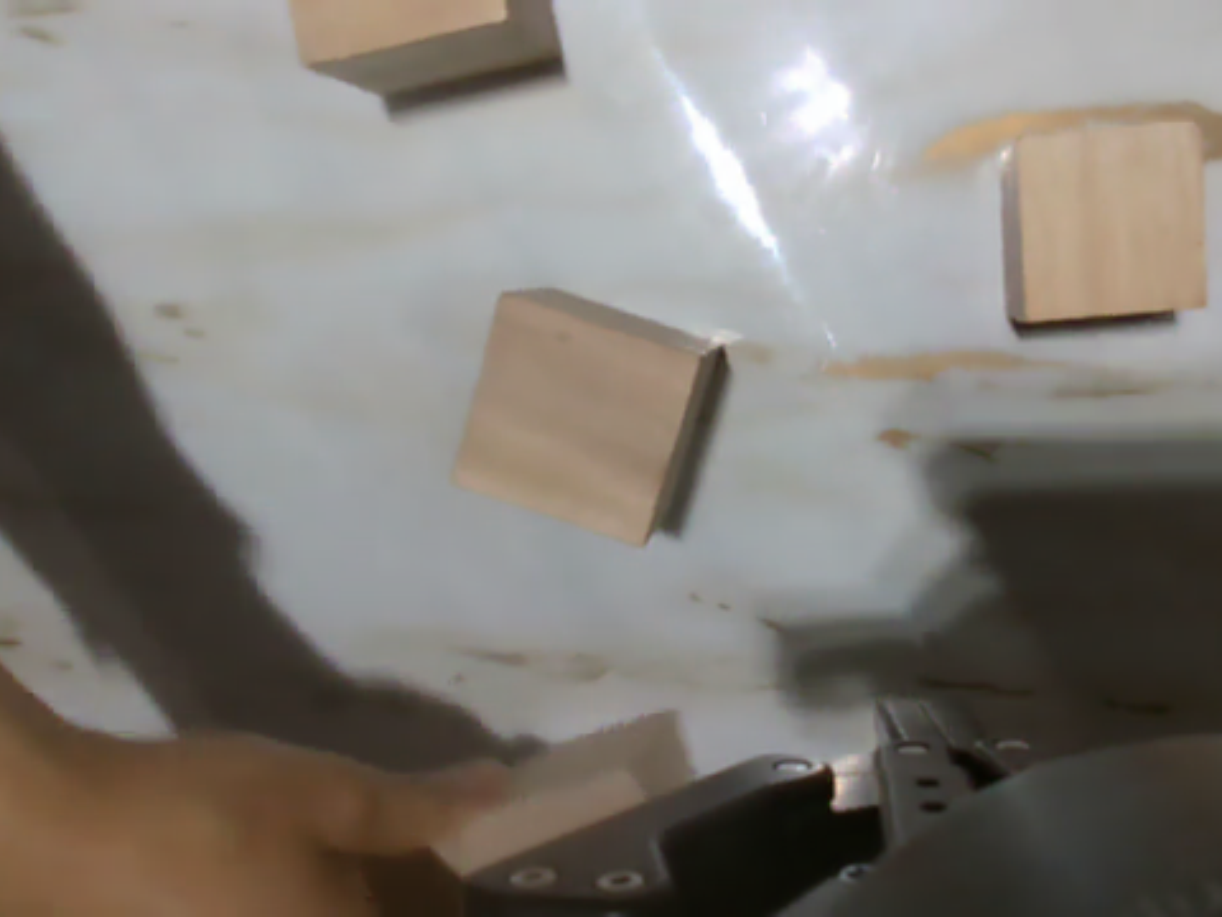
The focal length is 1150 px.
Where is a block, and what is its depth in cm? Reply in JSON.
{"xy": [1103, 182], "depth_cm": 31.2}
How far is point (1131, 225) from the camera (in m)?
0.313
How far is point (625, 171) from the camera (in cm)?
37.4
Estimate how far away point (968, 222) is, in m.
0.365
